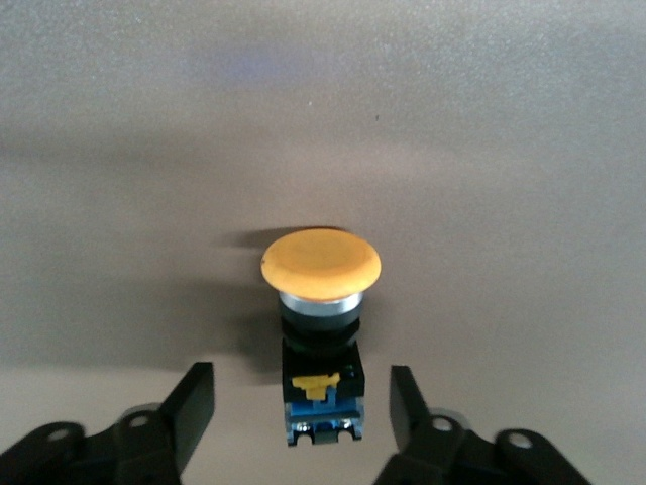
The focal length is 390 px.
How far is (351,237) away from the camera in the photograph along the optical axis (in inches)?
5.25

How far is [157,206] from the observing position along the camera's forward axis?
13.2cm

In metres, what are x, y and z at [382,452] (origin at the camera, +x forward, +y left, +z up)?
(0.209, -0.030, -0.110)

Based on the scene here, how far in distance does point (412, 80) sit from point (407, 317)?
0.307 ft

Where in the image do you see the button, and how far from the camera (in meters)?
[321,264], 0.118 meters

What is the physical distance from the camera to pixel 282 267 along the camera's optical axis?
0.116 metres

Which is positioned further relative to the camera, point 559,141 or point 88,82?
point 559,141

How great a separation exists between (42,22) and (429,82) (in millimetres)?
110

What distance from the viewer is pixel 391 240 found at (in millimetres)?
147

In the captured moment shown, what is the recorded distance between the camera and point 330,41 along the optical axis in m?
0.113

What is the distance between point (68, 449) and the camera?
0.100m

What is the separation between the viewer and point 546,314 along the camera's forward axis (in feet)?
0.566

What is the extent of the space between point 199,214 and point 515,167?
11.2cm

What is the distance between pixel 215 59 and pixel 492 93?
0.282ft

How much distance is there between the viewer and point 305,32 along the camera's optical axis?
11.1 cm

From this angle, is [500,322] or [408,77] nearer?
[408,77]

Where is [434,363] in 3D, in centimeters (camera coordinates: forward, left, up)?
(18.0, -5.0, -5.4)

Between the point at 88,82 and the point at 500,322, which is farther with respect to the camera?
the point at 500,322
